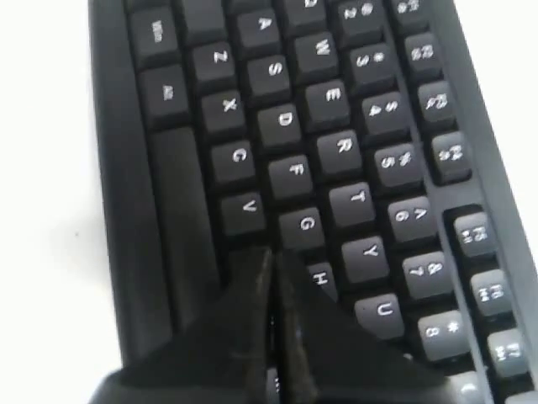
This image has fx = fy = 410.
What left-right shift would put the TCP in line with the keyboard at column 335, row 151? Tell me briefly.
0.9 inches right, more or less.

How much reach is still needed along the approach axis to get level with the keyboard at column 335, row 151? Tell me briefly.
1.7 inches or so.

Which vertical way does the arm shift, in its camera's picture, to aim straight at the keyboard at column 335, row 151? Answer in a sentence.
Nudge it up.

